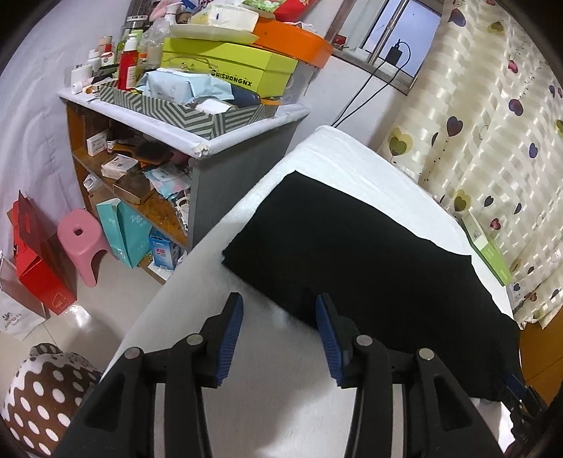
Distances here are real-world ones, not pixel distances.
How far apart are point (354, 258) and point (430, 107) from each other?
0.48m

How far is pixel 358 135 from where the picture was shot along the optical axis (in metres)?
0.57

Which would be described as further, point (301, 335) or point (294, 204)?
point (294, 204)

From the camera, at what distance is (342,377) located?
63mm

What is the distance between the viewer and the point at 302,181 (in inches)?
8.37

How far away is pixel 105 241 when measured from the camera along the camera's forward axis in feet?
2.10

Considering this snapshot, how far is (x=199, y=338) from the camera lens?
73 mm

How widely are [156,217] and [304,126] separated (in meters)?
0.51

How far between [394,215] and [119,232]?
0.74 m

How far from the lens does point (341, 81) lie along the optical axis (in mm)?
484

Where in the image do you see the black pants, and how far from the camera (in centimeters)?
(369,261), 17.4 centimeters

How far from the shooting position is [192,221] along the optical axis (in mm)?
379

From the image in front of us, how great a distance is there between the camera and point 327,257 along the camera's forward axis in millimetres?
161

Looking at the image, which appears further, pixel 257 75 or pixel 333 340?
pixel 257 75

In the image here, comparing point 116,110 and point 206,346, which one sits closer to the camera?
point 206,346

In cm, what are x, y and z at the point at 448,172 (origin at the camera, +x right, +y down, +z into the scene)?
(46.3, -19.0, 43.2)

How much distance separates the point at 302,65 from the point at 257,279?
522 millimetres

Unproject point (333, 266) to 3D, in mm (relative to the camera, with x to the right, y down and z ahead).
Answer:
(41, 18, 158)
